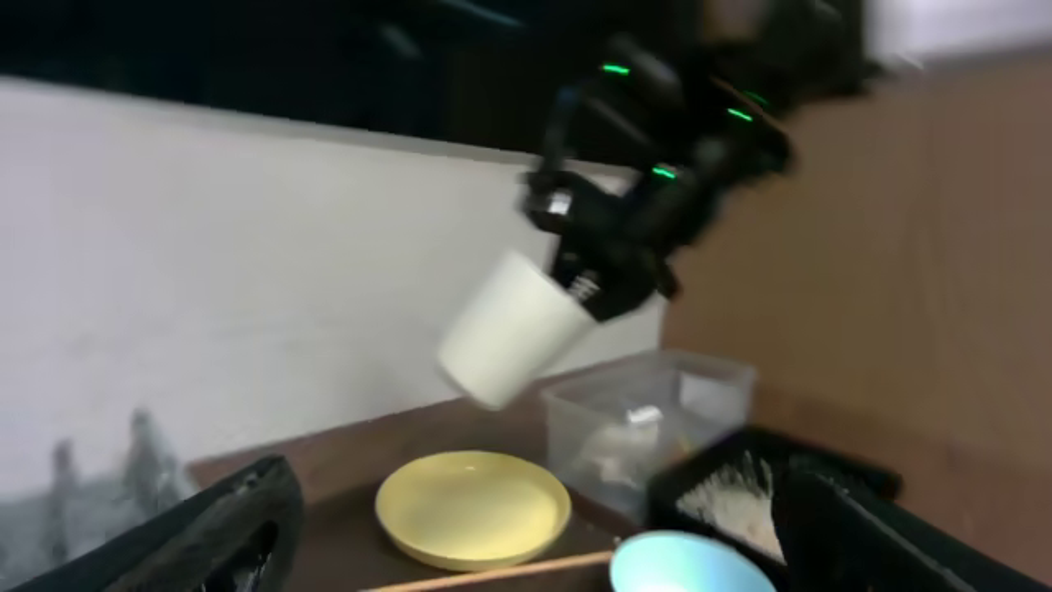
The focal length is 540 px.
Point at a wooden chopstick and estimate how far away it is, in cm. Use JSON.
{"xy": [585, 559], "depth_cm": 47.1}
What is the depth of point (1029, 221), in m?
0.687
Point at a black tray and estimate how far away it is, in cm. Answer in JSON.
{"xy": [768, 446], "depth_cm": 71.9}
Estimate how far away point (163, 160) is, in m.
0.516
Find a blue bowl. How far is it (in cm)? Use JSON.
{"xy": [666, 559], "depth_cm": 42.8}
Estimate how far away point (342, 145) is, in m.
0.632
